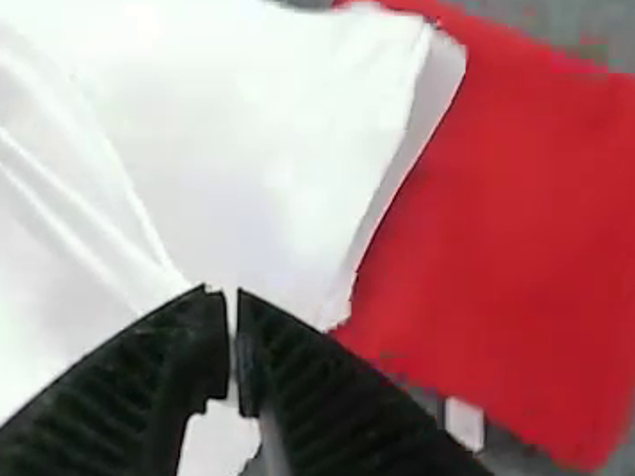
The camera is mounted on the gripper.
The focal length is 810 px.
the folded red shirt at pixel (x=527, y=252) distance from viewpoint - 0.305 m.
shallower of pixel (x=241, y=45) and pixel (x=580, y=20) - Pixel (x=241, y=45).
pixel (x=129, y=84) observed depth - 0.257 m.
pixel (x=610, y=266) camera range - 0.313 m.
pixel (x=129, y=84) ↔ pixel (x=580, y=20) distance - 0.192 m.
range to pixel (x=13, y=457) - 0.094 m.
viewer distance to pixel (x=250, y=13) - 0.267 m.
